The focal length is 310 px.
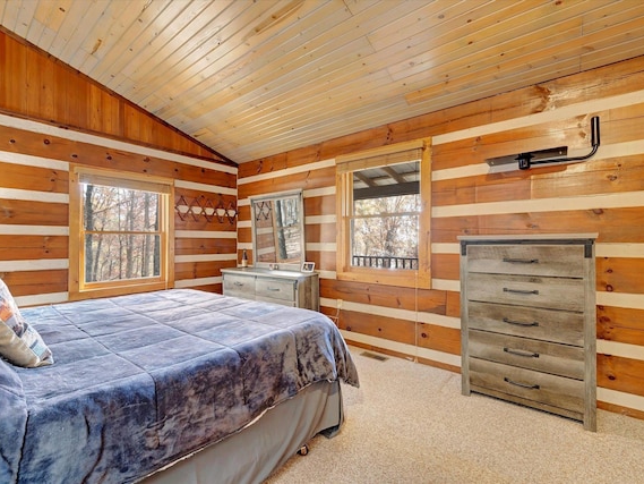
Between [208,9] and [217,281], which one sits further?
[217,281]

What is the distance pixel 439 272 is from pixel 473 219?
22.5 inches

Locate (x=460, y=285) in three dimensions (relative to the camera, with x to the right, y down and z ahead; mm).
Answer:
(1168, 364, 2650)

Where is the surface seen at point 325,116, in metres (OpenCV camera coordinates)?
(0.03, -1.33, 3.27)

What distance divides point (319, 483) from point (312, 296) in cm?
216

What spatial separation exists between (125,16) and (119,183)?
1.71 meters

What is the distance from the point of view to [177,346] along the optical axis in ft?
4.70

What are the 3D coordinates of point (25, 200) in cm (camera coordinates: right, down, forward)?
(-284, -40, 288)

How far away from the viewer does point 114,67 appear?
3.01m

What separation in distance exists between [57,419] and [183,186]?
359 centimetres

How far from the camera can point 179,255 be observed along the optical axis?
404 centimetres

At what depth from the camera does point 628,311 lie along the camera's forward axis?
2.18 meters

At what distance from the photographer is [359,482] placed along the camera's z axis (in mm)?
1557

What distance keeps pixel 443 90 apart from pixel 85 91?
3636 mm

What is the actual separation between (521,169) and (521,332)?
1.29 meters

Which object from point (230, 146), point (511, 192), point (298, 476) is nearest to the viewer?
point (298, 476)

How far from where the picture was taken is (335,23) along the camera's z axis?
2.17 metres

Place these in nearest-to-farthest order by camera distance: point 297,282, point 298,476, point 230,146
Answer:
point 298,476, point 297,282, point 230,146

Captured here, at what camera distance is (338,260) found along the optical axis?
11.9 ft

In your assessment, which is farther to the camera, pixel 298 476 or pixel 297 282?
pixel 297 282

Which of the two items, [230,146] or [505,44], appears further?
[230,146]

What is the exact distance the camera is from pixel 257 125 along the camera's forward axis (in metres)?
3.61

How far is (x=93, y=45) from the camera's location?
9.10ft
